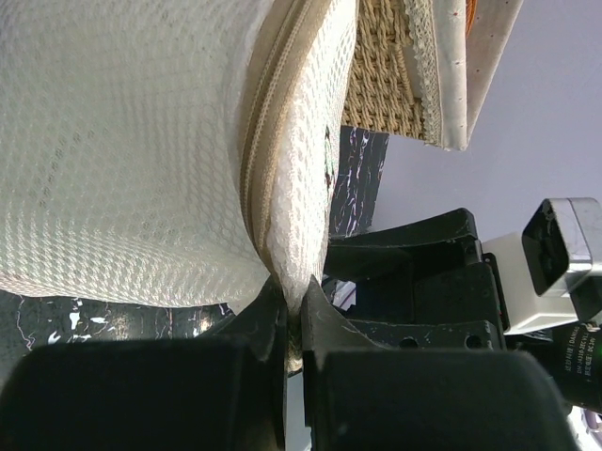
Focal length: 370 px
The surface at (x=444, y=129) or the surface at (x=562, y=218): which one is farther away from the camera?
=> surface at (x=444, y=129)
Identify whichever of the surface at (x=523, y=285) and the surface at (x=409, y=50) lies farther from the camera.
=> surface at (x=409, y=50)
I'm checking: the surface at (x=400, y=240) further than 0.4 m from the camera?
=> no
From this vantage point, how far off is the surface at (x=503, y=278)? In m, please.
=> 0.211
